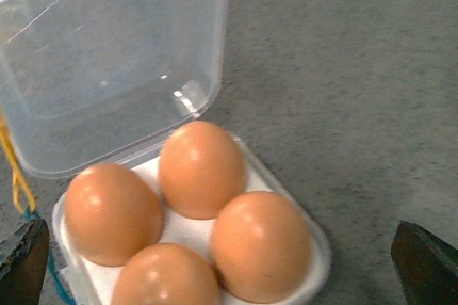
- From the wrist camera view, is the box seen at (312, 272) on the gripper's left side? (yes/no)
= no
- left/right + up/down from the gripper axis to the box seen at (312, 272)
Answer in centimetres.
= 4.7 right and 6.5 down
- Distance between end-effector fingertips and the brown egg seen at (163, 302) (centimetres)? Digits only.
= 5.9
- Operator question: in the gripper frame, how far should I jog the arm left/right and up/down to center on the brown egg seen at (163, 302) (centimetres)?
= 1.4 left and 5.3 down
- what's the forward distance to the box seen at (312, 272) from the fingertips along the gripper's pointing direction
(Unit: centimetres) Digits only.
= 4.8
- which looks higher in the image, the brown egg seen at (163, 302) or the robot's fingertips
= the robot's fingertips
